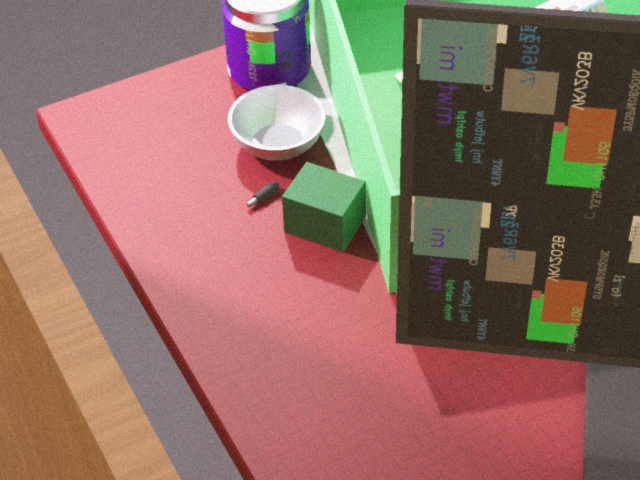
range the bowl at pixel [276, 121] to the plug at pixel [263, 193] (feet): 0.3
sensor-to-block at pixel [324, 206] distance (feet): 4.2
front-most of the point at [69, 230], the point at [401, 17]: point at [401, 17]
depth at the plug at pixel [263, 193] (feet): 4.4
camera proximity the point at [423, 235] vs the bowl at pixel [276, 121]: point at [423, 235]
